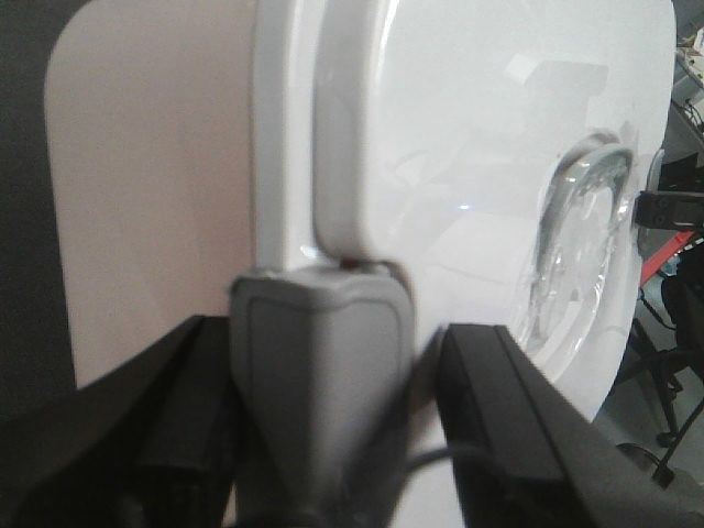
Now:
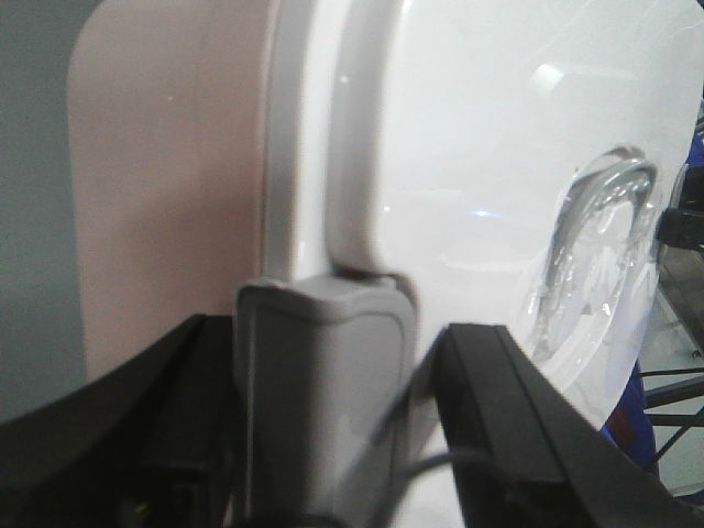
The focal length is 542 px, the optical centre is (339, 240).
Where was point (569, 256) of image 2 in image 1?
[556, 243]
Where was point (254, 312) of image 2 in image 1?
[250, 301]
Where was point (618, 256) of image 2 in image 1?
[601, 242]
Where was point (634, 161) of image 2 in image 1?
[611, 146]
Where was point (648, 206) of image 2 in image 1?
[626, 191]
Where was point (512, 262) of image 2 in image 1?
[501, 245]
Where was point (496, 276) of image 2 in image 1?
[487, 260]
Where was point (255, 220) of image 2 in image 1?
[246, 210]
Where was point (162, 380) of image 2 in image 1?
on the gripper
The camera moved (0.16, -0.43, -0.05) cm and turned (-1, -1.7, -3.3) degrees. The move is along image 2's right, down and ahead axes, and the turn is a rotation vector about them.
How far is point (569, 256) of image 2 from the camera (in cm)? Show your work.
Match in image 1: (556, 243)
Lens distortion: small
Without the rotation = (556, 243) rotated by (1, 1.7, 3.3) degrees = (575, 247)
Shift in y = 247 − 256 = -9 px, too small to triangulate
Depth ≈ 17.3 cm
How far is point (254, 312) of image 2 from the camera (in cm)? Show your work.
Match in image 1: (250, 301)
Lens distortion: small
Without the rotation = (250, 301) rotated by (1, 1.7, 3.3) degrees = (264, 286)
Shift in y = 286 − 312 = -26 px
Pixels from centre = 286 − 240 = 46 px
Depth = (focal length × move down − pixels from centre × move ahead) ÷ shift = (542 × (-0.43) − 46 × (-0.05)) ÷ (-26) = (-233.06 − (-2.3)) ÷ (-26) = -230.76 ÷ (-26) = 8.9 cm
